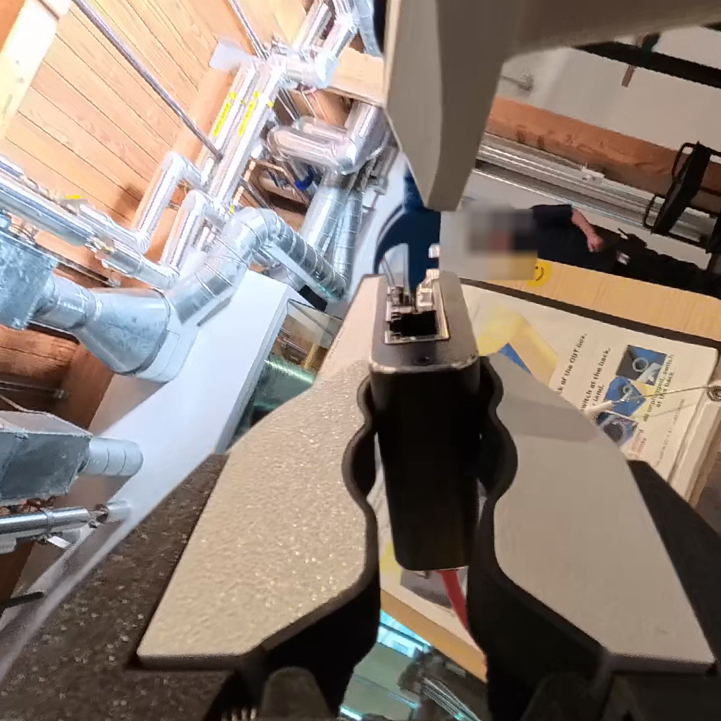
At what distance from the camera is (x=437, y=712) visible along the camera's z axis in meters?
4.638

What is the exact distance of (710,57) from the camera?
180.59 inches

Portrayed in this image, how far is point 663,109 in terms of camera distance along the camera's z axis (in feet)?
15.126

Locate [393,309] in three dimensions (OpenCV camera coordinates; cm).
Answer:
(0.8, -1.0, 11.4)

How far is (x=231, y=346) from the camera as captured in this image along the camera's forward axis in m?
3.108

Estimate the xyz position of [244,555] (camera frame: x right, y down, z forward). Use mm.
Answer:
(-16, 28, 76)

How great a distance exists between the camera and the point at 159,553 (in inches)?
3.05

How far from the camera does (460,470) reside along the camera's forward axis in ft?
0.357

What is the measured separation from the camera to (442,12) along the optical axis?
0.241ft

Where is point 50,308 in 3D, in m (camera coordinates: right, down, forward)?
(-1.230, -0.189, 2.365)

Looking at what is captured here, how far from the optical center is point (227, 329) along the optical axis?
3.131 metres

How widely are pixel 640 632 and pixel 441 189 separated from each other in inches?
3.12

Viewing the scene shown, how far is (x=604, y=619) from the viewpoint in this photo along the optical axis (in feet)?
0.199
